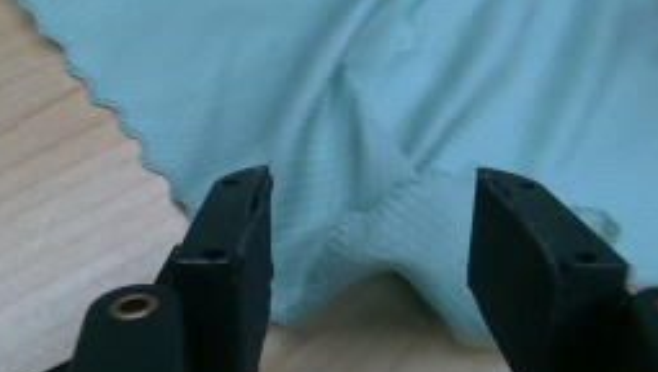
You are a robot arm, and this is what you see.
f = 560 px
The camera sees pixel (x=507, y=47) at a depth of 20.7 centimetres.
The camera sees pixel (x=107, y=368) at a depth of 5.8 centimetres.
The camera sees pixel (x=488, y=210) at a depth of 9.3 centimetres.
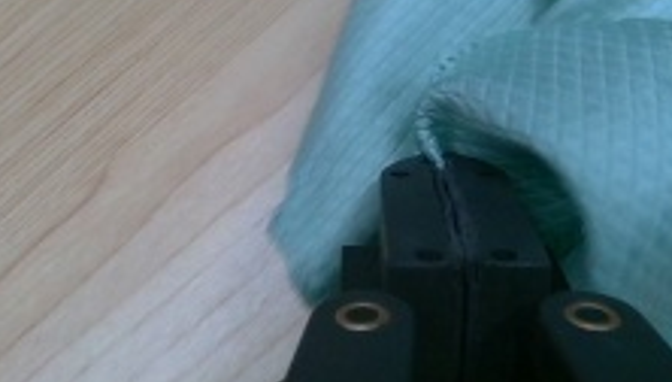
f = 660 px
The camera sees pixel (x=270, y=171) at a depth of 14.7 centimetres.
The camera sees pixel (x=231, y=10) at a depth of 16.7 centimetres.
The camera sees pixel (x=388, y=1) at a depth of 12.6 centimetres.
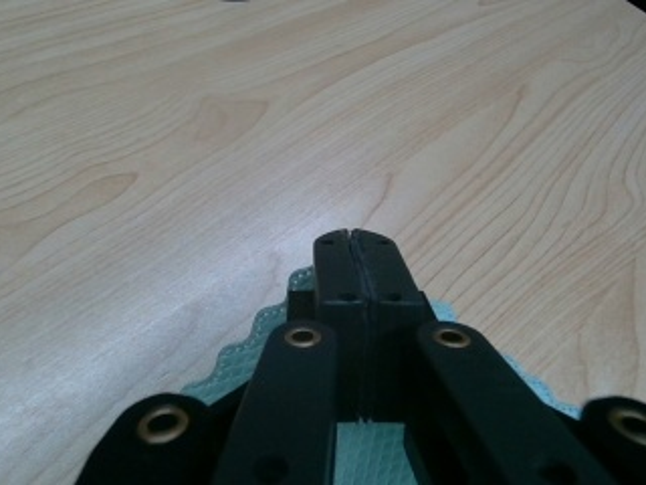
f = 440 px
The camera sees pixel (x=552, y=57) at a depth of 26.6 centimetres.
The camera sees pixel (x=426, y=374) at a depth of 6.8 centimetres.
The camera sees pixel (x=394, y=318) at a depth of 8.2 centimetres.
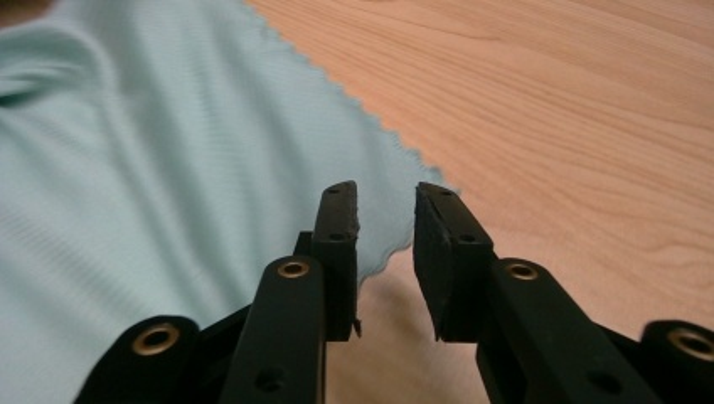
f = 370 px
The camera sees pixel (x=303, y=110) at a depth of 16.4 centimetres.
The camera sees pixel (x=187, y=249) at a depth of 13.3 centimetres.
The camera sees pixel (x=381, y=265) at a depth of 12.9 centimetres.
